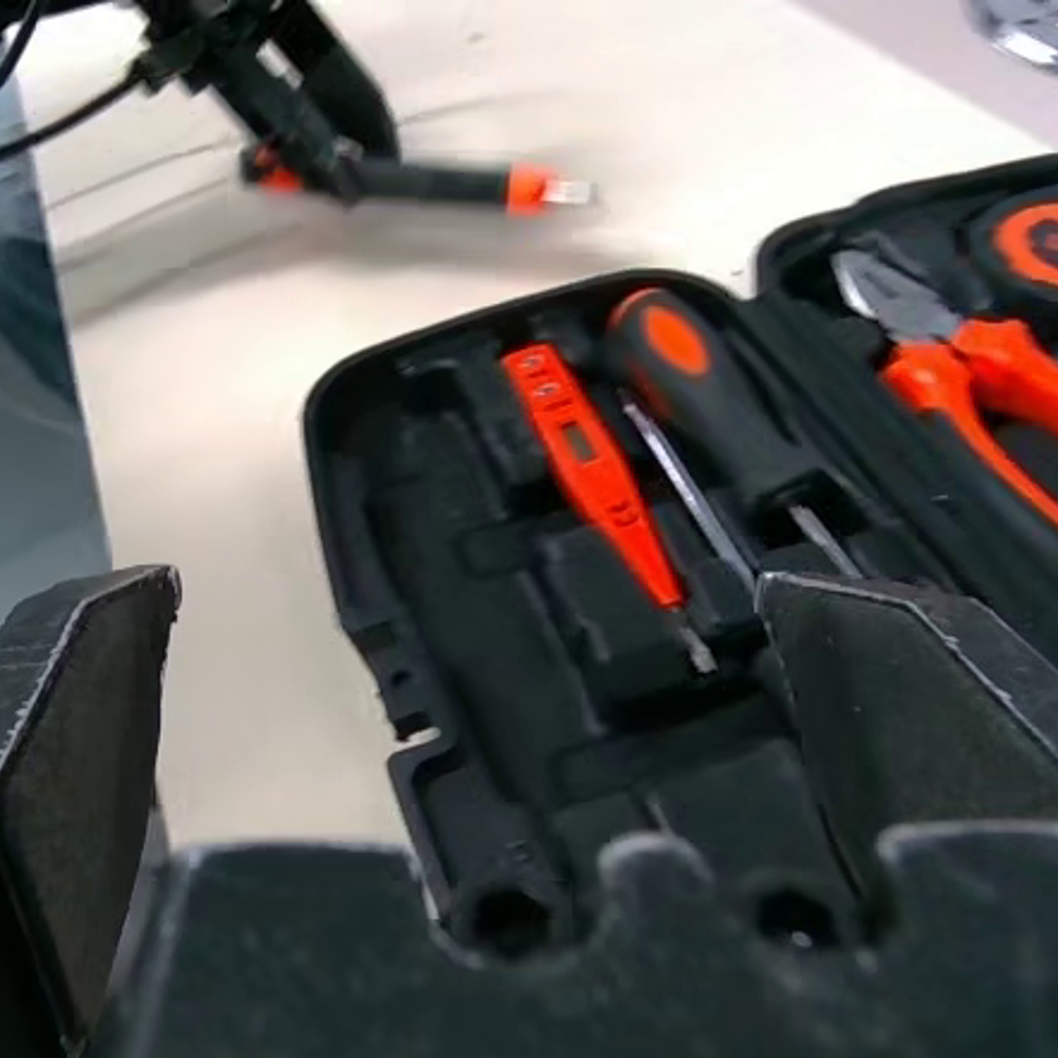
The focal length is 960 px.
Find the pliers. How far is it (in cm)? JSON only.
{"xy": [958, 369], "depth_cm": 26.1}
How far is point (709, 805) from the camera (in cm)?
20.0
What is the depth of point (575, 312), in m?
0.305
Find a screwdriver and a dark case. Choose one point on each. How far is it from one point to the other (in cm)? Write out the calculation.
Screwdriver: at (592, 467), depth ≈ 26.2 cm
Dark case: at (554, 716), depth ≈ 23.2 cm
Offset across the image ≈ 6.5 cm
Depth offset = 26.2 − 23.2 = 3.0 cm
Total distance = √(offset across the image² + depth offset²) = √(6.5² + 3.0²) = 7.2 cm
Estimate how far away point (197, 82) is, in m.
0.363
